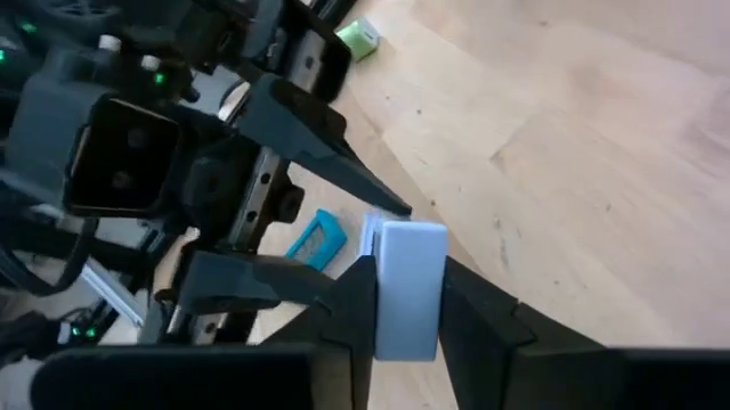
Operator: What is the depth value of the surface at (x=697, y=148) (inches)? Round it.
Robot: 6in
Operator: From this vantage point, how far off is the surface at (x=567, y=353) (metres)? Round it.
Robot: 0.04m
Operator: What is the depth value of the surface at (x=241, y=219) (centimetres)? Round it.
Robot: 18cm
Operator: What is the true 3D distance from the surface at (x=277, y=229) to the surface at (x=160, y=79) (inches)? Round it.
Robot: 9in
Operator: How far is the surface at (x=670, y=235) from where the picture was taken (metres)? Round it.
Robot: 0.16m
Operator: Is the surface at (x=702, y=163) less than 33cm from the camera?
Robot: yes
